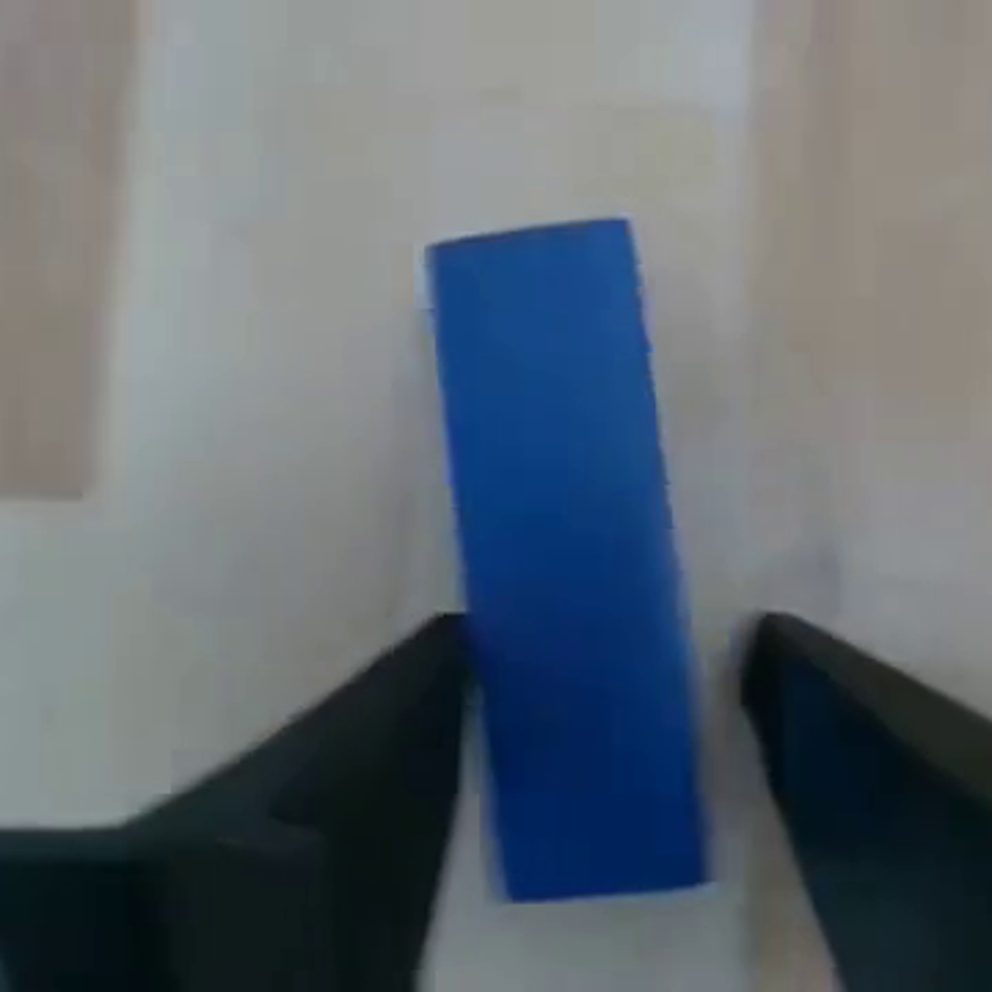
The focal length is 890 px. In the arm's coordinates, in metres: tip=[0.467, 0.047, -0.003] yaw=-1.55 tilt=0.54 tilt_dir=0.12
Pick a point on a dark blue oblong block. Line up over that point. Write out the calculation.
Dark blue oblong block: pixel (566, 552)
Where the gripper would land: (611, 651)
Offset right in the image ≈ -0.005 m
Offset up in the image ≈ 0.010 m
Image right, in the arm's axes = (cos(yaw), sin(yaw)) = (cos(-1.55), sin(-1.55)) = (0.021, -1.000)
Image up, in the arm's axes = (-sin(yaw), cos(yaw)) = (1.000, 0.021)
Move = offset right · image right + offset up · image up = -0.005 · (0.021, -1.000) + 0.010 · (1.000, 0.021) = (0.010, 0.005) m
Target = tip + move = (0.467, 0.047) + (0.010, 0.005) = (0.477, 0.052) m
Length of the move = √(0.010² + 0.005²) = 0.011 m
Lined up to begin with (within 0.02 m)? 0.011 < 0.02, so yes
